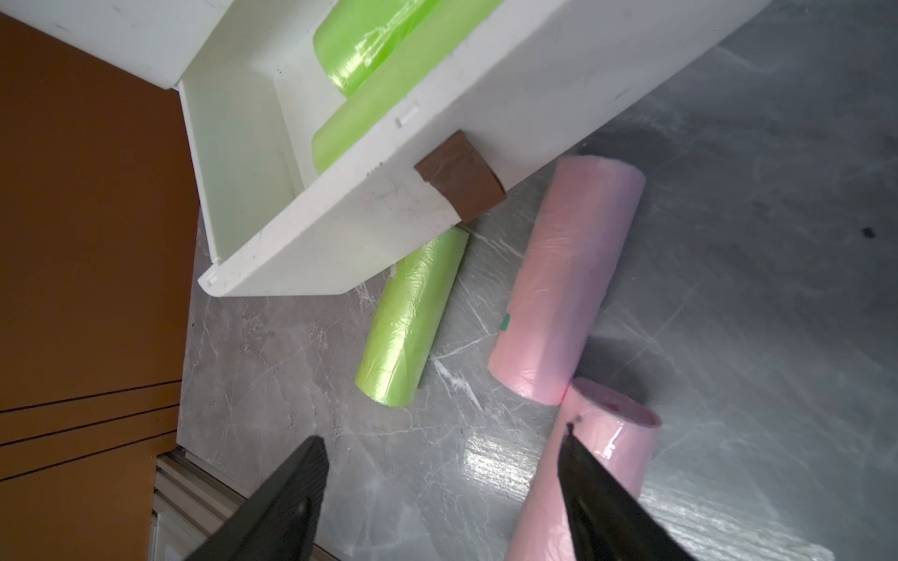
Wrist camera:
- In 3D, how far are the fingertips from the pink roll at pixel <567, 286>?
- The pink roll at pixel <567, 286> is located 110 mm from the end effector's fingertips.
